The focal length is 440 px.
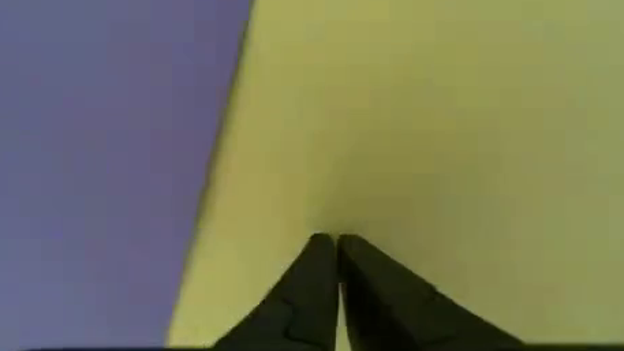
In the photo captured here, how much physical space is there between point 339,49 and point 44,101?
0.082 m

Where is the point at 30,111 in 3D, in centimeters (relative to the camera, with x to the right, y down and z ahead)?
(-7.8, -1.8, 12.2)

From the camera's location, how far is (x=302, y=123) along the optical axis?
0.107 metres

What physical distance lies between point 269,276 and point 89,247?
0.054 meters

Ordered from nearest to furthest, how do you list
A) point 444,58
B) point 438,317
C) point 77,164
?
point 438,317
point 444,58
point 77,164

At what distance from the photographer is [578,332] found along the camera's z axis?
105mm

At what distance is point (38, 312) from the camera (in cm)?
13.3

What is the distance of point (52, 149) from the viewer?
123 mm

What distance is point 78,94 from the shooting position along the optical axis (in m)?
0.118

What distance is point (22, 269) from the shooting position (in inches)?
5.19

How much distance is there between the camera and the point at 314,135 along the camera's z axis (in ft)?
0.351

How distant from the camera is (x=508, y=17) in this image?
0.095 meters

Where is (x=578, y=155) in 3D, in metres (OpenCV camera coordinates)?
(0.058, -0.004, 0.098)

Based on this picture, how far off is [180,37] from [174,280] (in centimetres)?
6.4

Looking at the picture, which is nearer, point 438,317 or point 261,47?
point 438,317

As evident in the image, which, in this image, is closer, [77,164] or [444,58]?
[444,58]

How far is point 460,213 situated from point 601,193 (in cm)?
3.0

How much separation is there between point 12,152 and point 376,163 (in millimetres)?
103

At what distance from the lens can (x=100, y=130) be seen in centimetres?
11.9

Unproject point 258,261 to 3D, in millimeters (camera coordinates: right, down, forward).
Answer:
(-14, 22, 115)

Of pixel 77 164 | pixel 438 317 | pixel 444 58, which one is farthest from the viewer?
pixel 77 164

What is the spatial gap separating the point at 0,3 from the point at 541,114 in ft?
0.459
